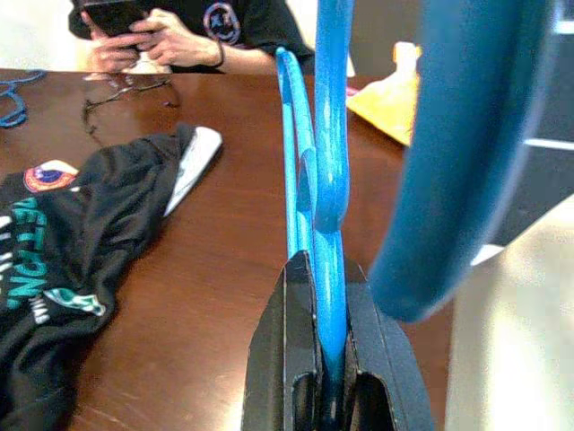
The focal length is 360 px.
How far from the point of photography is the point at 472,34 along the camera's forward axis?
42mm

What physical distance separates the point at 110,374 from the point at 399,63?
17.44 inches

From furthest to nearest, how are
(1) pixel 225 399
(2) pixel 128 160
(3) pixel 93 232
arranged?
(2) pixel 128 160 > (3) pixel 93 232 > (1) pixel 225 399

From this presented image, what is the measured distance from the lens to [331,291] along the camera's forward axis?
0.233 feet

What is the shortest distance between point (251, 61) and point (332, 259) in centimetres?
80.0

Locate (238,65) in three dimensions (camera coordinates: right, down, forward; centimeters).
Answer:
(-10.2, -30.3, 77.0)

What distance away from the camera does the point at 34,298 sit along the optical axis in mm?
256

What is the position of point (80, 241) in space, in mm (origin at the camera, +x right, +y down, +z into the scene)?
(-176, 28, 308)

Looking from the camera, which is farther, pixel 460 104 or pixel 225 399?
pixel 225 399

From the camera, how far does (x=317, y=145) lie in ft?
0.247

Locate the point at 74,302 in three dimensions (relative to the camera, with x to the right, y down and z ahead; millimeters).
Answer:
(-159, 70, 271)

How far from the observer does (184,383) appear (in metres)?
0.233

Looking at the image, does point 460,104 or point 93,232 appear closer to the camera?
point 460,104

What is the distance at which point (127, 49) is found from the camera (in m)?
0.636

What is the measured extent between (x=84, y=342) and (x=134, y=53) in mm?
544

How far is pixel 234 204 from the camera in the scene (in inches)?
13.95

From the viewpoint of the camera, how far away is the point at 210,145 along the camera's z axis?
421 mm

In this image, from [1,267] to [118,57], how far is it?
495 mm

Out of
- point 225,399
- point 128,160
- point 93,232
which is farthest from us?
point 128,160

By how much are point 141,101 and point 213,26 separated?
358 mm

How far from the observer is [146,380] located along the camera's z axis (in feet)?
0.781

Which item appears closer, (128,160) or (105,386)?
(105,386)

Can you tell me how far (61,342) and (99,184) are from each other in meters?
0.149
